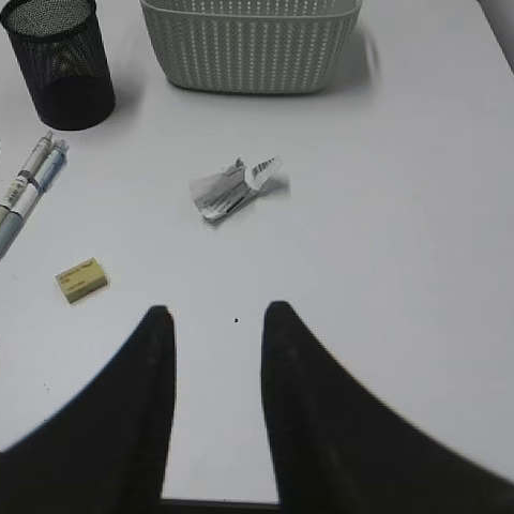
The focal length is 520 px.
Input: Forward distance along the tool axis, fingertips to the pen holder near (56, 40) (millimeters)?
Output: ~355 millimeters.
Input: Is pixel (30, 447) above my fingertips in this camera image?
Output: No.
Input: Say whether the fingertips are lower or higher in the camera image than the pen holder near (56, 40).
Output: Lower.
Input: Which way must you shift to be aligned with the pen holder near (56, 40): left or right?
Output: Left.
